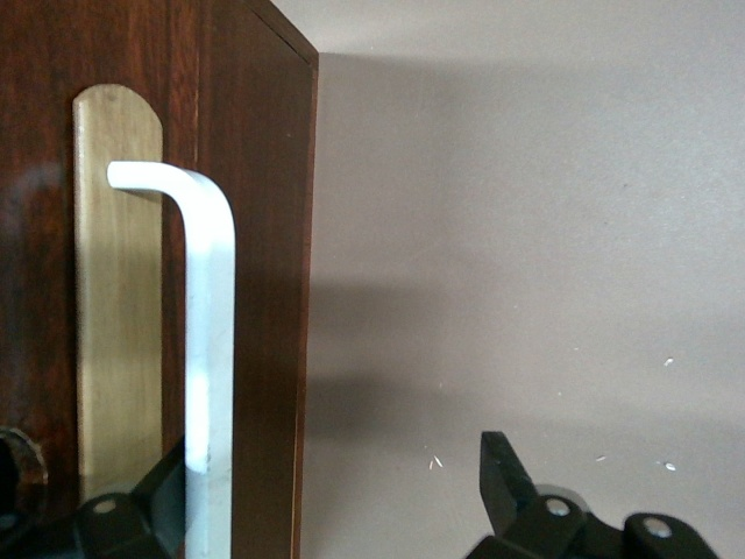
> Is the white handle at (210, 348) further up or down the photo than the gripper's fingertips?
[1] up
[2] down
[1]
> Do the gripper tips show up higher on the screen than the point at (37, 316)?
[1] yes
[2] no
[2]
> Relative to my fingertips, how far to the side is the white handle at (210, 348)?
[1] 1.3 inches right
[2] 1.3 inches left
[2]
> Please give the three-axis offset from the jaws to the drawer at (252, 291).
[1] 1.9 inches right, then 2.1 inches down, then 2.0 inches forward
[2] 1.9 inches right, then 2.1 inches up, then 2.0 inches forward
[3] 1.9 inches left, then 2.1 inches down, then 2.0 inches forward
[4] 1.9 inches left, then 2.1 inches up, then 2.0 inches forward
[4]
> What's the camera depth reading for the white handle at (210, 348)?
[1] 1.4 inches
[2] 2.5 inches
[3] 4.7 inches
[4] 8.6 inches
[3]
